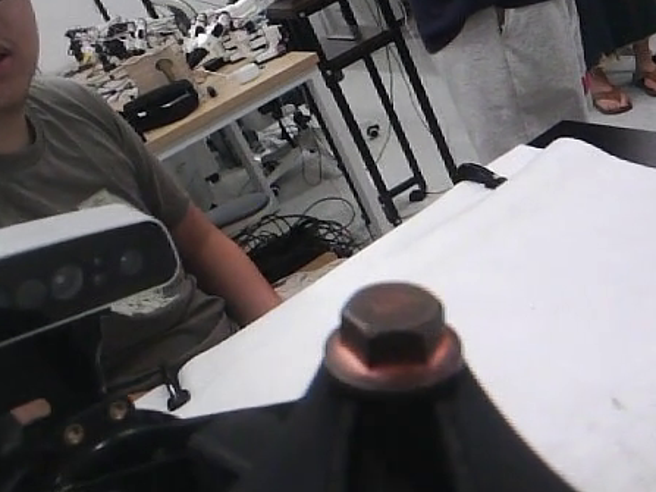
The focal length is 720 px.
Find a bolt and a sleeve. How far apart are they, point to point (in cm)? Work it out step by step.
Bolt: pixel (391, 322), depth ~ 9.8 cm
Sleeve: pixel (166, 200), depth ~ 108.7 cm
Difference across the image ~ 33.8 cm
Depth difference = 108.7 - 9.8 = 98.9 cm
Distance = sqrt(difference across the image**2 + depth difference**2) = sqrt(33.8**2 + 98.9**2) = 104.5 cm
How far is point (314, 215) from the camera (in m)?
2.603
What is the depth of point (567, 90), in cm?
113.9
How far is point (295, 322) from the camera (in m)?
0.704
